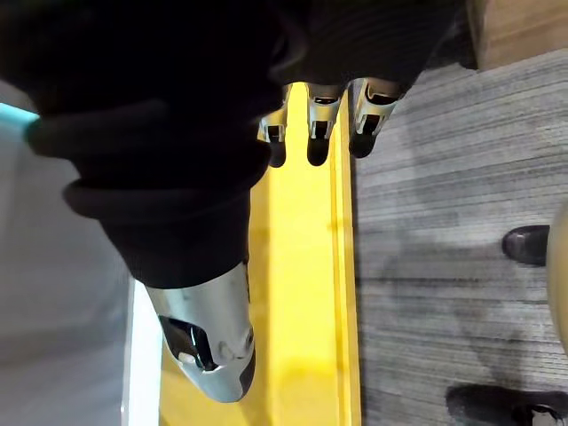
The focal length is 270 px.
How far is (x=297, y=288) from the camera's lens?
0.491 meters

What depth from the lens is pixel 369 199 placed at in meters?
0.653

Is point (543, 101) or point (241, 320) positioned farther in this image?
point (543, 101)

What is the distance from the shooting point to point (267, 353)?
503 mm

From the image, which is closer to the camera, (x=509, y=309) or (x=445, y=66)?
(x=509, y=309)

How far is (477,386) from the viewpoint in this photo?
1.637 ft

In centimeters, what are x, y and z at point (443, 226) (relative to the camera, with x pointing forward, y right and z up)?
(56.1, 34.6, -1.0)

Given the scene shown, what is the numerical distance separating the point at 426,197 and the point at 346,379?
40.4cm

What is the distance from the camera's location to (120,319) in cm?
88.5

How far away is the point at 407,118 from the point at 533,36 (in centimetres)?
23.9

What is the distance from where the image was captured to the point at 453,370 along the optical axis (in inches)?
20.52

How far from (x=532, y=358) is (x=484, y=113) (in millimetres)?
472

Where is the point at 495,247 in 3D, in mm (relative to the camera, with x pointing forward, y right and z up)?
(511, 415, -49)

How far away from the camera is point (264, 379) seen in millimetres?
498

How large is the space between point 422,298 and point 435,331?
66 mm

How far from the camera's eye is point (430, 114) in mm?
603

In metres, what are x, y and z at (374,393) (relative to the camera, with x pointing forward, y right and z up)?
(0.592, 0.213, -0.380)

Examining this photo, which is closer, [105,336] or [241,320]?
[241,320]

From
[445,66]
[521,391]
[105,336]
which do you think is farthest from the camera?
[105,336]

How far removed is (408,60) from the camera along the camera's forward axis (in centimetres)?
7.2

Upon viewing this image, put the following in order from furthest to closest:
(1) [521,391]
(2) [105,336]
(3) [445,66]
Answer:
(2) [105,336], (3) [445,66], (1) [521,391]

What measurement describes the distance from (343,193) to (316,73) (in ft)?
1.663

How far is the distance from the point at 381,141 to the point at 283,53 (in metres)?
0.672
